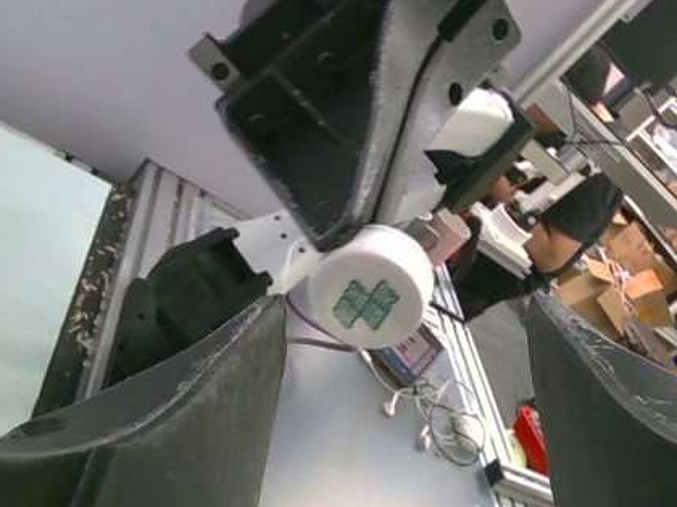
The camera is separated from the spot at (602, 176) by 133.1 cm.
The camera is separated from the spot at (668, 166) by 332.5 cm.
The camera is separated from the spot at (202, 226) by 77.1 cm.
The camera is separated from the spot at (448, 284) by 112.8 cm.
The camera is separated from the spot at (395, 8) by 18.9 cm.
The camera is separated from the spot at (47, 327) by 53.9 cm.
